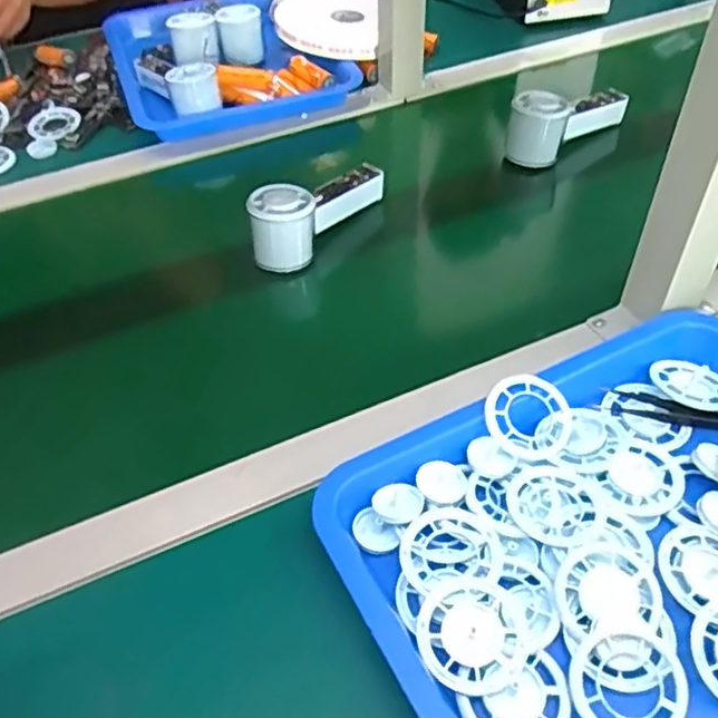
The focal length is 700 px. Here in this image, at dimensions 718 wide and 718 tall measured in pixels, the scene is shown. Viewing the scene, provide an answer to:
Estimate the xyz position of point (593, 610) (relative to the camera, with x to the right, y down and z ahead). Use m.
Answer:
(0.127, 0.136, 0.378)

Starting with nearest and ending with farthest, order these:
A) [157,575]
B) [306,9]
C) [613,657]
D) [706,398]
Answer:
[613,657] < [157,575] < [706,398] < [306,9]

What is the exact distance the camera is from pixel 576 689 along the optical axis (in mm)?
356

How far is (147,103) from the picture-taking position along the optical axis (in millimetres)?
813

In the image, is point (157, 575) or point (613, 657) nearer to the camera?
point (613, 657)

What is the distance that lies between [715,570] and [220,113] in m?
0.646

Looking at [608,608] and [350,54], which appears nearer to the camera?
[608,608]

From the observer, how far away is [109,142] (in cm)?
77.6

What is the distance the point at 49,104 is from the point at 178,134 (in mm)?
194

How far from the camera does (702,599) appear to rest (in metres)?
0.380

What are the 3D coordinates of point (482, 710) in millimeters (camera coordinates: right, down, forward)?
(63, 179, 355)

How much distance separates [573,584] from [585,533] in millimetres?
35

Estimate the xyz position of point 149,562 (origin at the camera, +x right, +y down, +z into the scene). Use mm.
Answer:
(-128, 124, 423)

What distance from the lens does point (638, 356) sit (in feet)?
1.645

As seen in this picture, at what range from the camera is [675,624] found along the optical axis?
376mm

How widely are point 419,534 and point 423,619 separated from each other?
0.052 meters

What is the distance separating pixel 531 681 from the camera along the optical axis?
0.362 meters

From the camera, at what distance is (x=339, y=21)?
0.876 meters

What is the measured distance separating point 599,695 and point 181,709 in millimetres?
214

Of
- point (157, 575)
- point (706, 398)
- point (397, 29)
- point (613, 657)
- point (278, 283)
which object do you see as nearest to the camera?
point (613, 657)

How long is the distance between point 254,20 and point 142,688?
77.3 centimetres

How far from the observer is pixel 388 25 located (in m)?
0.771

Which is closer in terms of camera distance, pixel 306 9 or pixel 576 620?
pixel 576 620
